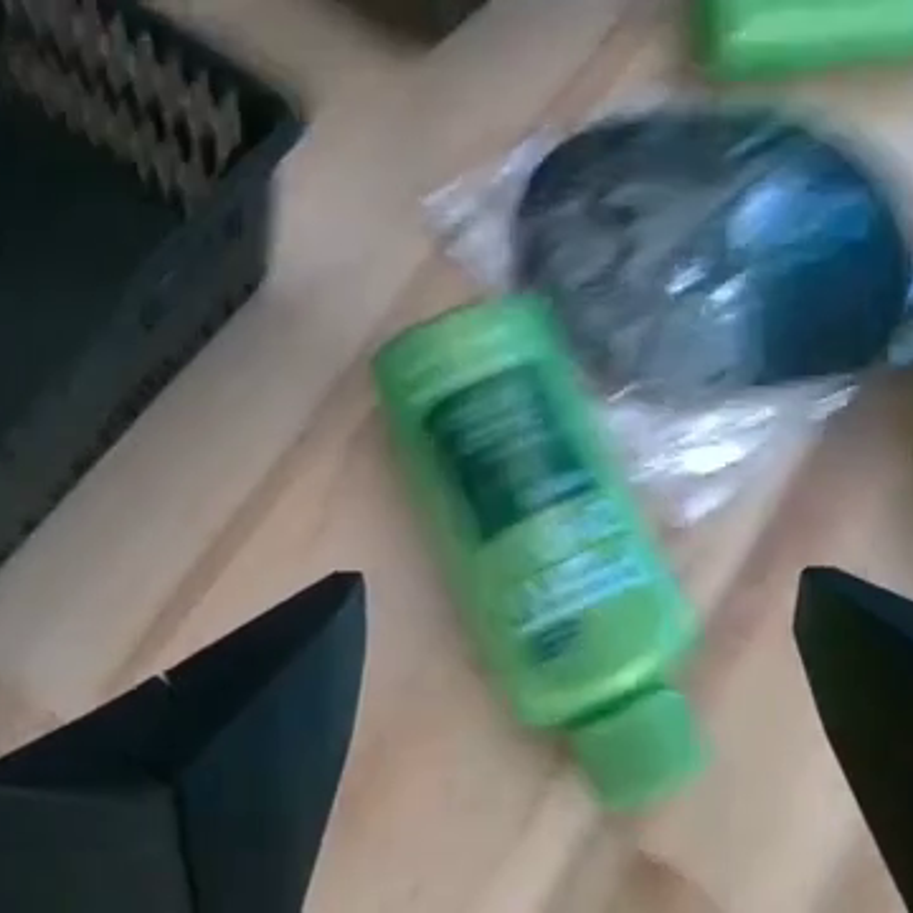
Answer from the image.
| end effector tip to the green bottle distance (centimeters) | 4.5 |
